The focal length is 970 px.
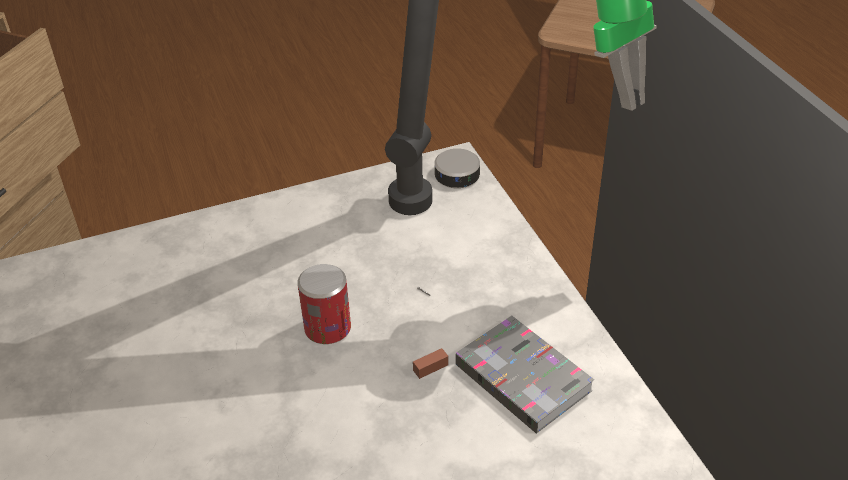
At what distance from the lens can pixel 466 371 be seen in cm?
145.4

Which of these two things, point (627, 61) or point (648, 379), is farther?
point (648, 379)

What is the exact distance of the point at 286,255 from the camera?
5.456ft

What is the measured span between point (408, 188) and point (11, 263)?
2.286 feet

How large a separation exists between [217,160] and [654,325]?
1.599m

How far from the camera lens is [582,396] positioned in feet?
4.658

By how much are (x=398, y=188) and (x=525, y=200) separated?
1.231m

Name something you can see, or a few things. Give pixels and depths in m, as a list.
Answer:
- book (524, 373): 1.423 m
- block (430, 363): 1.446 m

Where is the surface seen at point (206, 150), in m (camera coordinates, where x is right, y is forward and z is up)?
(-0.704, 3.127, 0.290)

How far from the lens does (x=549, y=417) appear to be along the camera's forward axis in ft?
4.526

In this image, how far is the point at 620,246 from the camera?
212.1 cm

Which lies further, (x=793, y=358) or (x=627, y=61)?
(x=793, y=358)

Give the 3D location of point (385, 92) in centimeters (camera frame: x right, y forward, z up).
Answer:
(-13.4, 335.9, 51.3)

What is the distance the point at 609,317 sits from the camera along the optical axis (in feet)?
7.451

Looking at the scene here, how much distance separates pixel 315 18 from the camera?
12.324ft

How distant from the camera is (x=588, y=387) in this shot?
1.418 meters

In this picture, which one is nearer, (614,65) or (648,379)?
(614,65)

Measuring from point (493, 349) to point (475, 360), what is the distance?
35mm
